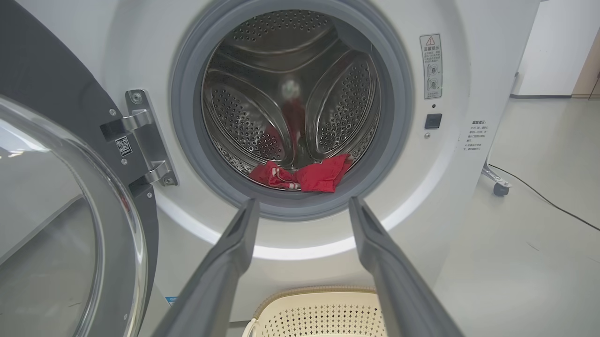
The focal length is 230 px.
At what distance from the camera does pixel (x=487, y=25) appear?
[A] 25.4 cm [B] 54.2 cm
[A]
How far off is pixel (x=221, y=13) from pixel (x=176, y=131)?
[A] 23.3 cm [B] 16.1 cm
[B]
I'd like the distance from the camera to pixel (x=112, y=36).
[A] 24.4 cm [B] 11.4 cm
[A]
What is the depth value of pixel (x=221, y=13)?
[A] 17.7 cm [B] 25.2 cm [C] 35.7 cm [D] 50.7 cm
[B]
is pixel (x=323, y=231) behind pixel (x=176, y=131) depth-wise
[A] No [B] Yes
[B]
How far is pixel (x=494, y=51) from me, looking through this camera?
[A] 55.0 cm [B] 12.8 cm [C] 26.5 cm [D] 113.9 cm
[C]
I want to know how far pixel (x=214, y=188) is from the camera.
[A] 23.3 cm [B] 36.0 cm
[B]
Give the 3D distance separating pixel (x=323, y=231) and pixel (x=487, y=25).
[A] 19.6 cm [B] 36.3 cm
[B]
